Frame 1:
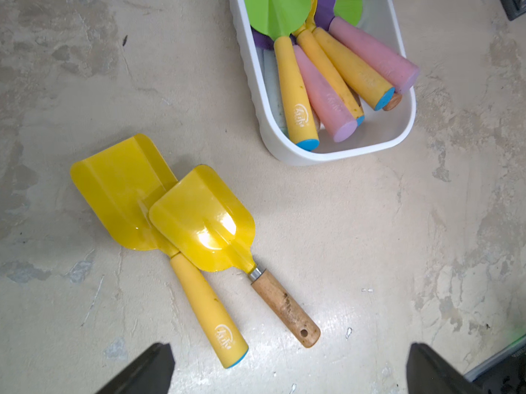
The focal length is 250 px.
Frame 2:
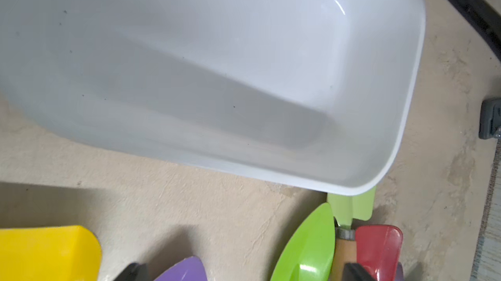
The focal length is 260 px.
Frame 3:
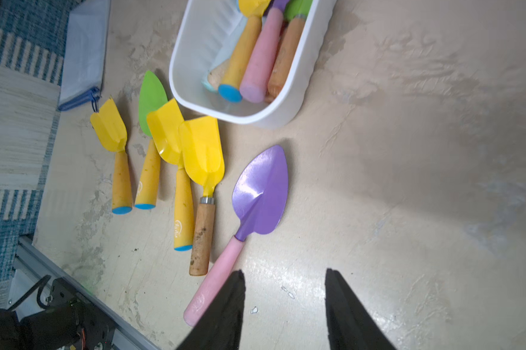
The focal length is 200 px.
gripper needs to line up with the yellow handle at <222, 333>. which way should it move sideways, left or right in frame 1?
left
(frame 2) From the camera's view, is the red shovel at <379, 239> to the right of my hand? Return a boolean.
true
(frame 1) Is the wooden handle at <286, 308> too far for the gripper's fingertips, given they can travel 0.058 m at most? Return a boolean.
true
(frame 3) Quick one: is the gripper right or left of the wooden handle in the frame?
right
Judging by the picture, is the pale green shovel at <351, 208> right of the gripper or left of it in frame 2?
right
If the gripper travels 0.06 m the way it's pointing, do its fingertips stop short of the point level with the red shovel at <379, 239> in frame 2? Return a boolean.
true
